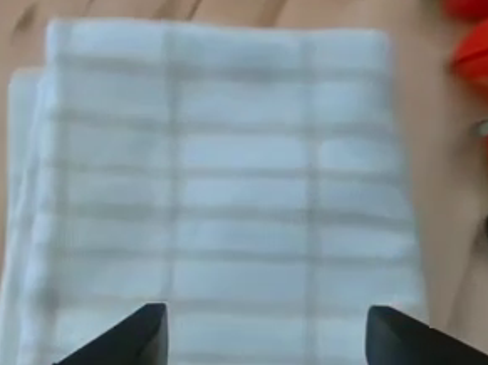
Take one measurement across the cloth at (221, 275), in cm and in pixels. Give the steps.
Physical size ≈ 18.1 cm
Endpoints: (3, 271), (421, 280)
Apparent size = sqrt((421 - 3)^2 + (280 - 271)^2) = 418 px
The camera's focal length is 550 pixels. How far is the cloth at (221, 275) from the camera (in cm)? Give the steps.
Distance from the camera = focal length * physical size / apparent size = 550 * 18.1 / 418 = 23.8 cm
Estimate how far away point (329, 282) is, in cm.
23.2
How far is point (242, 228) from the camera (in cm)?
23.7
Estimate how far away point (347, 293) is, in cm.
23.0
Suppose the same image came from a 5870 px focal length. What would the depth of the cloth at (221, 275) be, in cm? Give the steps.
Distance from the camera = focal length * physical size / apparent size = 5870 * 18.1 / 418 = 254.2 cm
